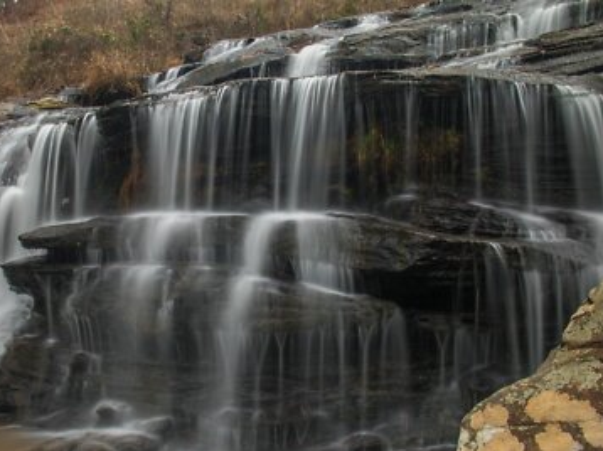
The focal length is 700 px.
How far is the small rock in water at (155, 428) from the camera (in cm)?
655.9
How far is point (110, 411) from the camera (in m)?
6.855
